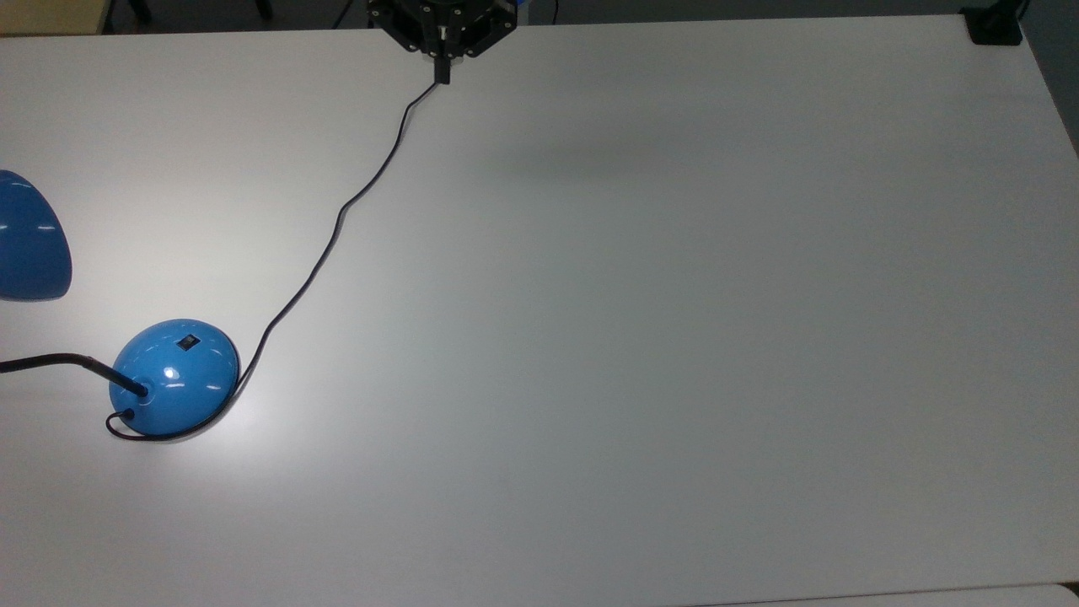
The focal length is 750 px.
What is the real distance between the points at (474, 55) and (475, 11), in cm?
5.0
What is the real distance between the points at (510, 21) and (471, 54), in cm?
5.2
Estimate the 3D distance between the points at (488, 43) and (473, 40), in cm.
1.9
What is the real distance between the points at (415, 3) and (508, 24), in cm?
7.8
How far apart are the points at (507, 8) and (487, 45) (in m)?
0.037
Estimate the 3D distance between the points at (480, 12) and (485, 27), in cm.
2.9
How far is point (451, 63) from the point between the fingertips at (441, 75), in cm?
2.9
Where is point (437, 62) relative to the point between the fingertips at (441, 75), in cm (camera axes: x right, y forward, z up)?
0.1, -3.3, 0.1
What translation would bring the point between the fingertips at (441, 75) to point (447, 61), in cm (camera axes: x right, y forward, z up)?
1.0, -3.3, 0.2
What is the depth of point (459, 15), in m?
0.611
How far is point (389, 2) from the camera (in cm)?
61.7
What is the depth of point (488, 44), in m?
0.653
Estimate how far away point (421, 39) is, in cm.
65.7
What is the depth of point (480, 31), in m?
0.666
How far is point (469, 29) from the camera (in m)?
0.664
